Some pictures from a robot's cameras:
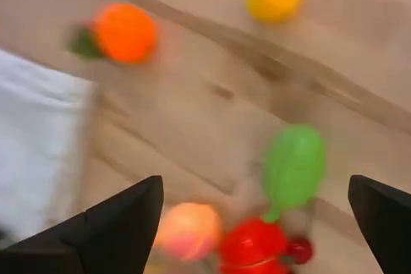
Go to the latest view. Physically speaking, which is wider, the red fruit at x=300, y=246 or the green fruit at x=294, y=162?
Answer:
The green fruit.
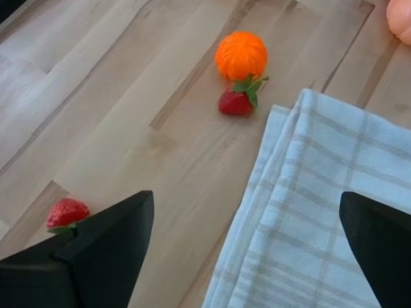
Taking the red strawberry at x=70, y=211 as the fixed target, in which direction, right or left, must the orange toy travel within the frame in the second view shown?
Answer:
Left.
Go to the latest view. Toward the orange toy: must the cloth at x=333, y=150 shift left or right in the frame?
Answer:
Left.
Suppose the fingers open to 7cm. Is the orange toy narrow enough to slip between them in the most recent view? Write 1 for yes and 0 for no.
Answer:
1
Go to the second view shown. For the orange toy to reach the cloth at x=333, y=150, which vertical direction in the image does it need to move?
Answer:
Down.
